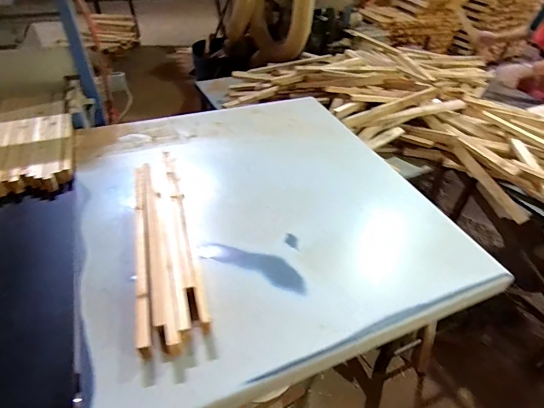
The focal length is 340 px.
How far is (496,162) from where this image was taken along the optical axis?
1344 mm

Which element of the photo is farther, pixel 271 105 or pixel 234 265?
pixel 271 105

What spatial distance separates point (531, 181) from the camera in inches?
50.47

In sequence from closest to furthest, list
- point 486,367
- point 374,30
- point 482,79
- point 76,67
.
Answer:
point 76,67
point 486,367
point 482,79
point 374,30

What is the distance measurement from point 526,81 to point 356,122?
1.57 m

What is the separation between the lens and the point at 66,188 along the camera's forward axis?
0.92 metres

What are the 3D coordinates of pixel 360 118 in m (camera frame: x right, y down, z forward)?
(0.377, -0.363, 1.463)

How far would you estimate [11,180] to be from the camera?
2.845 ft

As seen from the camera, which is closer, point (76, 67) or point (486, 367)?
point (76, 67)

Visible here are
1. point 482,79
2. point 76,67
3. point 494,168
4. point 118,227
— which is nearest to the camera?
point 118,227

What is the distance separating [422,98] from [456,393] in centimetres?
123.8

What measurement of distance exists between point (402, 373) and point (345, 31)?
2.18 metres

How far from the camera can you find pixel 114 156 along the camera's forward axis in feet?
3.29

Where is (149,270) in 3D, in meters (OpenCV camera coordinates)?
(-0.236, 0.129, 0.664)

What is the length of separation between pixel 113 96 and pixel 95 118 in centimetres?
16.1

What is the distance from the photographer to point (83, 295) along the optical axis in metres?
0.66

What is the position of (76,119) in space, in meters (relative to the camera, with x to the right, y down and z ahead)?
(-0.636, -0.275, 1.121)

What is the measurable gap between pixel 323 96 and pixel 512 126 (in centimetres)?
81.0

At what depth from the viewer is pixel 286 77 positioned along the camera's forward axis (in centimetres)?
167.6

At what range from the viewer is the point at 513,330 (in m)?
1.55

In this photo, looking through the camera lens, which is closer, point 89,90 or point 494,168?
point 89,90

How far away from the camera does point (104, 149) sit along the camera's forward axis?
101.2 centimetres

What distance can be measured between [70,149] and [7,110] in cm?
36.2
